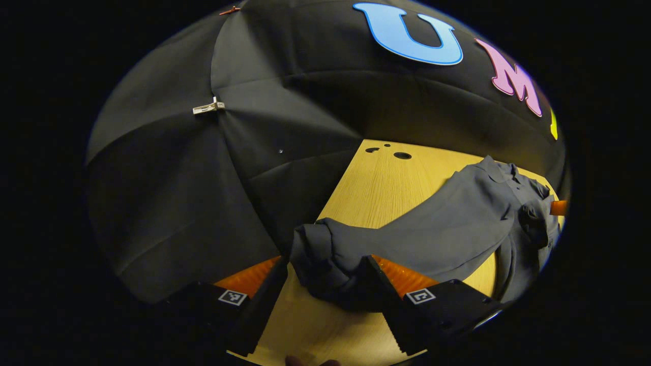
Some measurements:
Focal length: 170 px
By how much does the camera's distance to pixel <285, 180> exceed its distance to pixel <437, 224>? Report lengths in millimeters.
308mm
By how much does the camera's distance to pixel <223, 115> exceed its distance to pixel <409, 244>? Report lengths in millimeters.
173mm
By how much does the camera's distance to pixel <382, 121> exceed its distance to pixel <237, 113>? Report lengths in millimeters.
99mm
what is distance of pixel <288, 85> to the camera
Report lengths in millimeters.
406mm
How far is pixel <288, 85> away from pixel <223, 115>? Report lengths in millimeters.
223mm
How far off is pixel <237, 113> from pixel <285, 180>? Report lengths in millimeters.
282mm
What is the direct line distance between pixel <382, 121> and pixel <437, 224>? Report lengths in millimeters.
412mm
